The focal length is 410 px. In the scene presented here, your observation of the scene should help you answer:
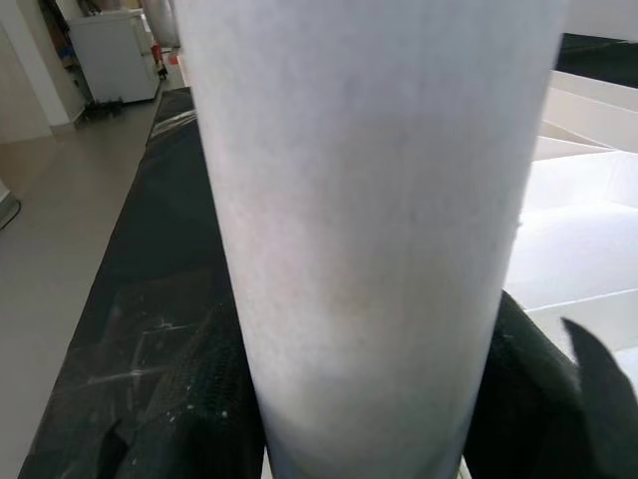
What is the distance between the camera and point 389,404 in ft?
0.182

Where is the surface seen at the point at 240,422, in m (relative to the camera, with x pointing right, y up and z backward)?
(-0.012, -0.027, -0.060)

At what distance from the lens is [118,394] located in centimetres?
21.6

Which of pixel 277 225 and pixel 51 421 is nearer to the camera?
pixel 277 225

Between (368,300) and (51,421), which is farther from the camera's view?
(51,421)

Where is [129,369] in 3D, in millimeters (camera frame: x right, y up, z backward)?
(-109, -72, -228)

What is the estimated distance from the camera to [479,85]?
1.91 inches

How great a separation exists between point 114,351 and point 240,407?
0.215 m

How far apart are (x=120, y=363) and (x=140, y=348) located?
13 mm

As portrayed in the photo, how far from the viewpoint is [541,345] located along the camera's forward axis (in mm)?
63

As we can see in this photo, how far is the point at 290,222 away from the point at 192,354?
30 mm

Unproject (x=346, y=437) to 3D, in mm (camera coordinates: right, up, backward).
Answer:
(3, -28, -58)

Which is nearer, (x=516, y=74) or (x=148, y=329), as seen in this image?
(x=516, y=74)

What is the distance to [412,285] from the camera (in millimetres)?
51

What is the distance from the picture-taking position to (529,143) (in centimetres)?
5.5

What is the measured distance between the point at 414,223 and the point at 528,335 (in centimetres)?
3.1

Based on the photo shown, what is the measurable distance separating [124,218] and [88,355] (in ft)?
0.528

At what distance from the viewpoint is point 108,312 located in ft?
0.873

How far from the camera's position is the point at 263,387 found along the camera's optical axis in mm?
62

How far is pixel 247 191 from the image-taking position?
0.052m
